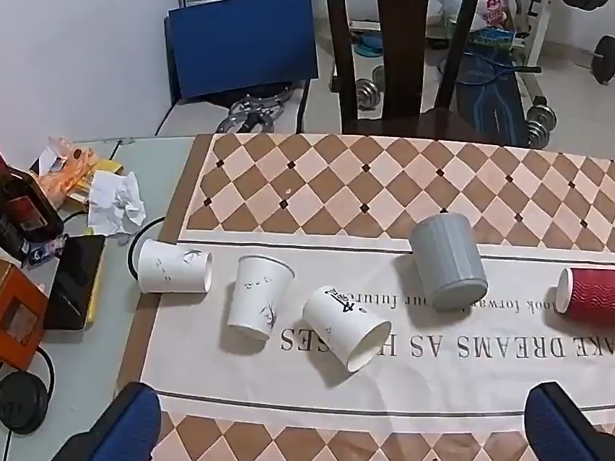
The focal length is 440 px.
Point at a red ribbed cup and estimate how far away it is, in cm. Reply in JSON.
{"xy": [600, 299], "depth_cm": 51.7}
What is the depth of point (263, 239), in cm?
64.8
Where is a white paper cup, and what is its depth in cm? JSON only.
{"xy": [175, 266], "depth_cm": 55.6}
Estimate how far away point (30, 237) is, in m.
0.615
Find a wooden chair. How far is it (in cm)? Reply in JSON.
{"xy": [403, 34], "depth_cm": 112.9}
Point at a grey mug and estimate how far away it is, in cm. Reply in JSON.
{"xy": [447, 270], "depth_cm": 53.7}
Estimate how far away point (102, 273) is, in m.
0.610
